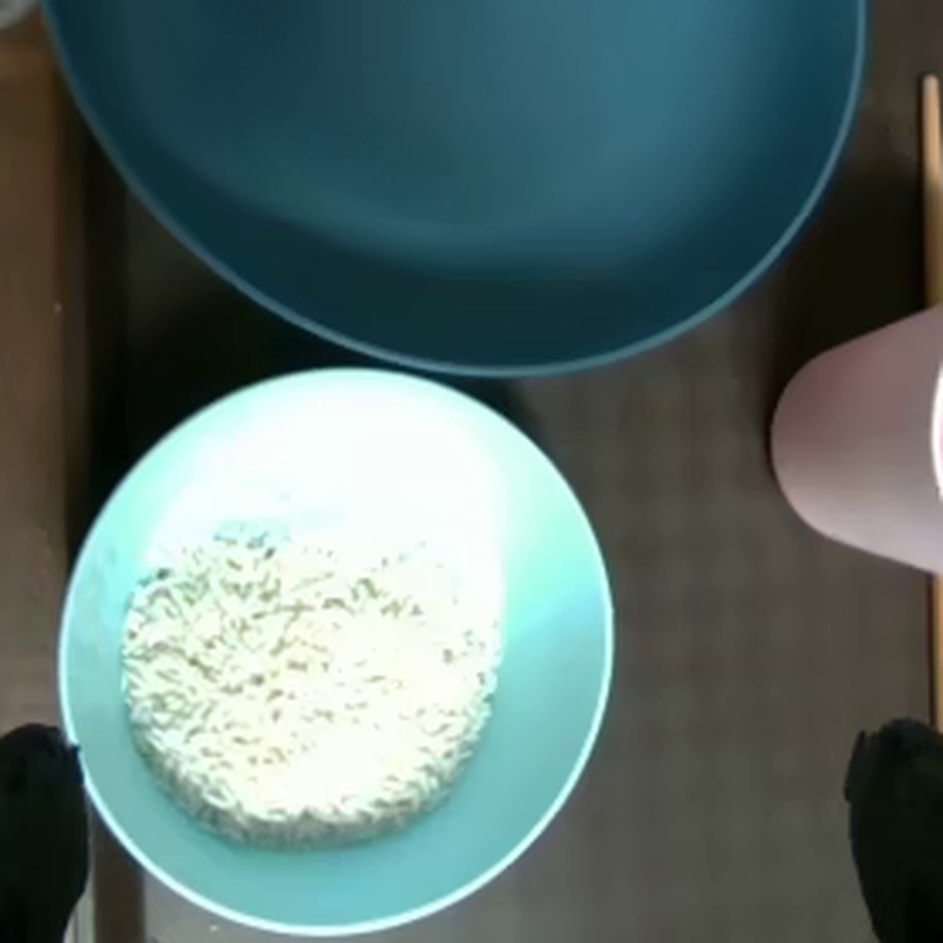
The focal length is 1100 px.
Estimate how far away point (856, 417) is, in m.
0.27
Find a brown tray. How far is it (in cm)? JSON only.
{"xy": [681, 893], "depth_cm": 30.3}
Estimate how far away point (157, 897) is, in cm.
26.4
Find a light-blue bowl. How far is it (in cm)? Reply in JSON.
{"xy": [336, 447], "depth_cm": 27.0}
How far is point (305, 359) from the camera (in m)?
0.28
